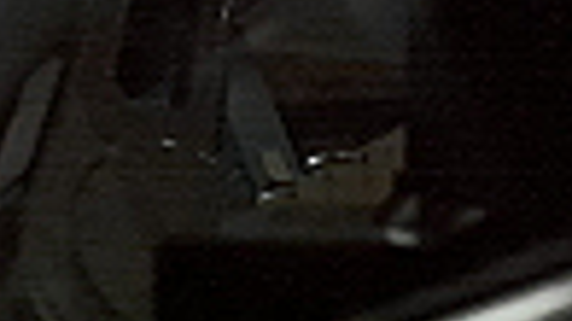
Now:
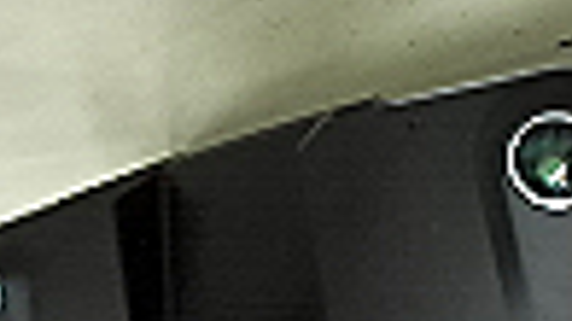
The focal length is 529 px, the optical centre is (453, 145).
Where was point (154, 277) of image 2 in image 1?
out of view
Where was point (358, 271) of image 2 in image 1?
out of view
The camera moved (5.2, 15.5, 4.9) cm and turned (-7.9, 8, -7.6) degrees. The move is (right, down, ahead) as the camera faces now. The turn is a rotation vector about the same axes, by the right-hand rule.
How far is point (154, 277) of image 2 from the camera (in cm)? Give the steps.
Match in image 1: out of view, so can't triangulate
Depth by eye ≈ 45.0 cm
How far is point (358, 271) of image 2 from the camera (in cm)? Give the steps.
Match in image 1: out of view, so can't triangulate
Depth by eye ≈ 34.4 cm
